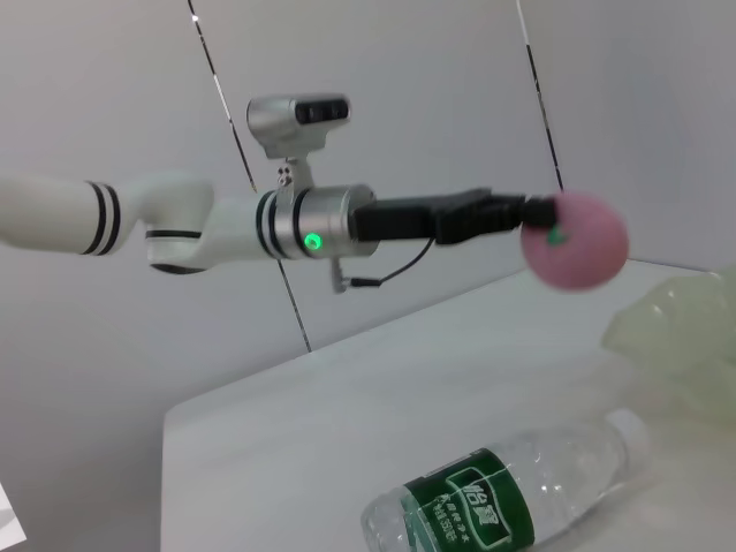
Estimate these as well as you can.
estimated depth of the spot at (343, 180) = 899 mm
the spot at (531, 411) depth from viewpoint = 571 mm
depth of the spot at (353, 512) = 504 mm
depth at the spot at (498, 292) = 931 mm
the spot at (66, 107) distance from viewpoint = 813 mm
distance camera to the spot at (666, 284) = 589 mm
